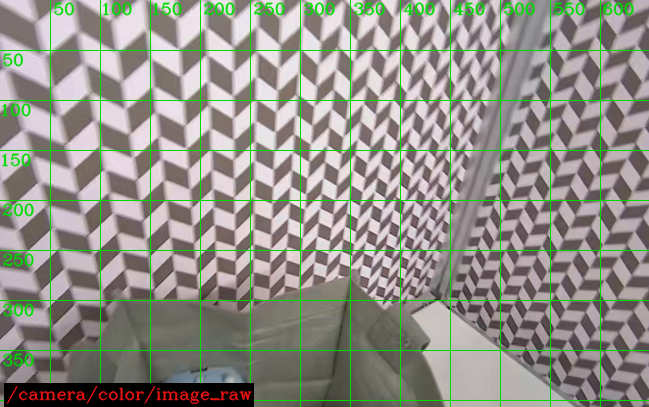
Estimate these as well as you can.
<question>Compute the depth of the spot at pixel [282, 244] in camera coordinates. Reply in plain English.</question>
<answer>The depth of the spot at pixel [282, 244] is 54.9 cm.</answer>
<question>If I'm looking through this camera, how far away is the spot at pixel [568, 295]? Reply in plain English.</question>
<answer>The range from the camera to the spot at pixel [568, 295] is 71.1 cm.</answer>
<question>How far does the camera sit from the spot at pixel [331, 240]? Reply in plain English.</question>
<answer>The z-distance from the camera to the spot at pixel [331, 240] is 61.3 cm.</answer>
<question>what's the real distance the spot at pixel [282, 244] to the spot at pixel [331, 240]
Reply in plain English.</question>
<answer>Measured point to point, the spot at pixel [282, 244] and the spot at pixel [331, 240] are 9.1 cm apart.</answer>
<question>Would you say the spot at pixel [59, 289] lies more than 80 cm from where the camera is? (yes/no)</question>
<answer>no</answer>
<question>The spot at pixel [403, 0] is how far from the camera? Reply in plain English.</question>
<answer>In this image, the depth of the spot at pixel [403, 0] is roughly 50.9 cm.</answer>
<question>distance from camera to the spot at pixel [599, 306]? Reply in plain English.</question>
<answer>The depth at the spot at pixel [599, 306] is 68.0 cm.</answer>
